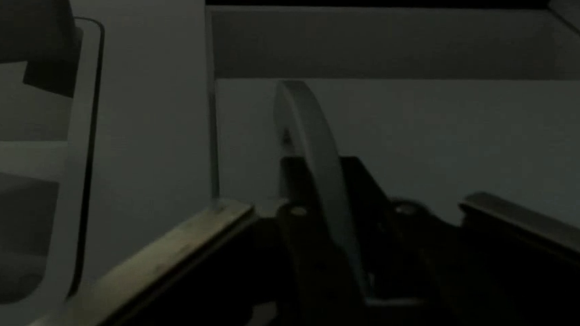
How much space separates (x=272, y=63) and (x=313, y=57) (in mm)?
29

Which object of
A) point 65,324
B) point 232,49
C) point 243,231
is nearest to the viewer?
point 65,324

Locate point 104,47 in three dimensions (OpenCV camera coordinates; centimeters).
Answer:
(-10.3, -6.4, 26.3)

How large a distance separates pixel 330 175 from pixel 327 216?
17 mm

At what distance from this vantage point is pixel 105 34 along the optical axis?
0.273 m

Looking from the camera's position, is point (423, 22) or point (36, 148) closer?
point (36, 148)

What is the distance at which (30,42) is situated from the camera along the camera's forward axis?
0.185 metres

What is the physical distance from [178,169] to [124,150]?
0.087 ft

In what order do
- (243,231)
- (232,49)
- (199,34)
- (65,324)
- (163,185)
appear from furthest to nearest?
(232,49) > (199,34) > (163,185) > (243,231) > (65,324)

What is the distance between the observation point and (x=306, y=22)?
33.8cm

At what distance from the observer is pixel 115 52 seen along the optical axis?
0.260m

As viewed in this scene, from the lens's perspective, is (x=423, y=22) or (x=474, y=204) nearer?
(x=474, y=204)

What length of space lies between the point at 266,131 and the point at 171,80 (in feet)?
0.196

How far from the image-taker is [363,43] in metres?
0.347

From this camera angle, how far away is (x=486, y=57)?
0.358 metres

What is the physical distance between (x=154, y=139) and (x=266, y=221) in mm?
101

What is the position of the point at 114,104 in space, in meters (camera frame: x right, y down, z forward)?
(-0.083, -0.028, 0.228)

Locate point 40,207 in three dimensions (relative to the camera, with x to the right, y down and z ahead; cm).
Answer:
(-10.2, 1.8, 19.5)

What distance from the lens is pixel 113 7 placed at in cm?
29.9

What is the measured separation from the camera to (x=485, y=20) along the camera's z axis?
0.353 metres

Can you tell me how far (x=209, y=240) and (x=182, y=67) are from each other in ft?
0.544

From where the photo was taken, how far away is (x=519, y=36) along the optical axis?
1.171ft

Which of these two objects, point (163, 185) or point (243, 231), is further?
point (163, 185)
